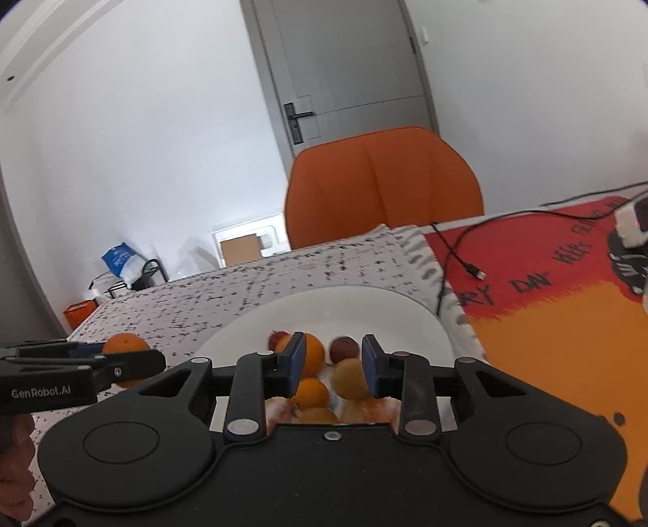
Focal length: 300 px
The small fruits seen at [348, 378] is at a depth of 17.8 cm.
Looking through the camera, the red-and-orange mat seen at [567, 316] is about 21.1 cm away.
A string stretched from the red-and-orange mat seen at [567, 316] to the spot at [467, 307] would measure 10.2 cm.
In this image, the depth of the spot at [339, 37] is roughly 127.4 cm.
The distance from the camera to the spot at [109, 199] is 160.9 cm.
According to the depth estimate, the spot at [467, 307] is 27.0 cm from the camera.
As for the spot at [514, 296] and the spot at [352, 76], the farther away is the spot at [352, 76].
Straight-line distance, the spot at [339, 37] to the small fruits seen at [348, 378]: 170.0 cm.
